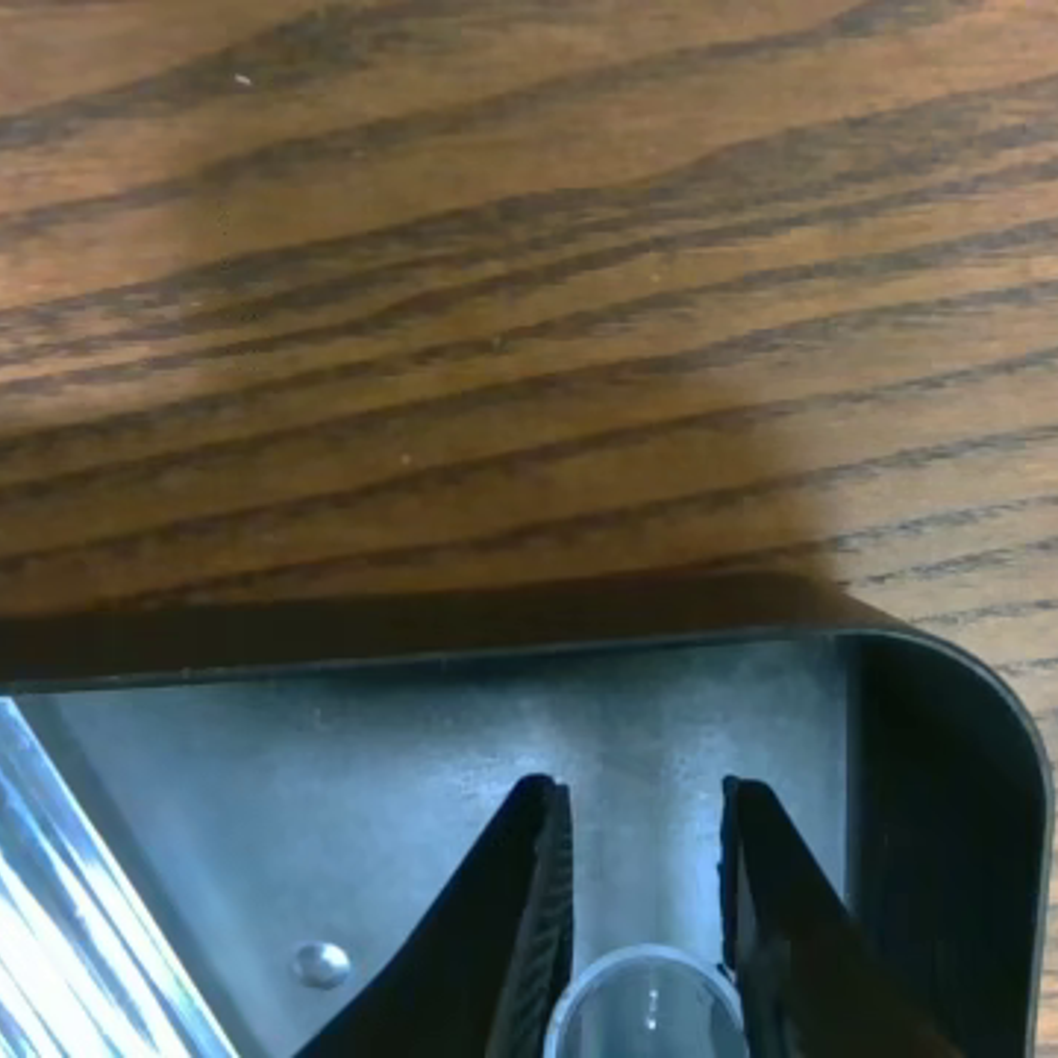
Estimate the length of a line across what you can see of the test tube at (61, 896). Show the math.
Actual size: about 2.0 cm
Edges: (5, 933), (116, 862)
Size in pixels = sqrt((116 - 5)^2 + (933 - 862)^2) = 132 px
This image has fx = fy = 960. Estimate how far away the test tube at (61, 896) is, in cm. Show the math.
Distance = focal length * actual size / size in pixels = 960 * 2.0 / 132 = 14.5 cm
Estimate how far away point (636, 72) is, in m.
0.124
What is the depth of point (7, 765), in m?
0.134
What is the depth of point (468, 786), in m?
0.143
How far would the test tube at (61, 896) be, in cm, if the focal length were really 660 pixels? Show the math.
Distance = focal length * actual size / size in pixels = 660 * 2.0 / 132 = 10.0 cm
